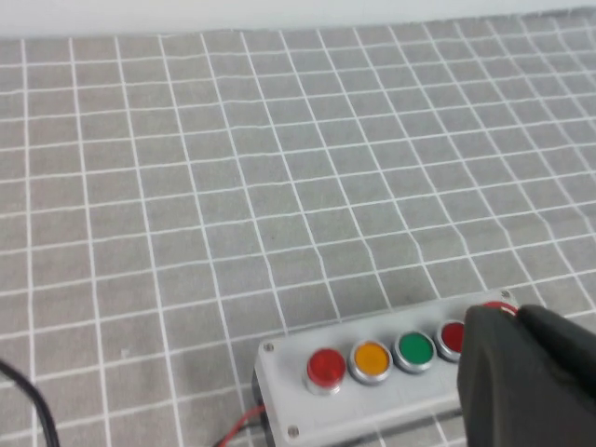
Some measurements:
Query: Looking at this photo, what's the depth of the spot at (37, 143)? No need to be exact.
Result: 55 centimetres.
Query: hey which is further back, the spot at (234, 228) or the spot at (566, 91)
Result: The spot at (566, 91).
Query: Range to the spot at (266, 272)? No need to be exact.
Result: 50 centimetres.
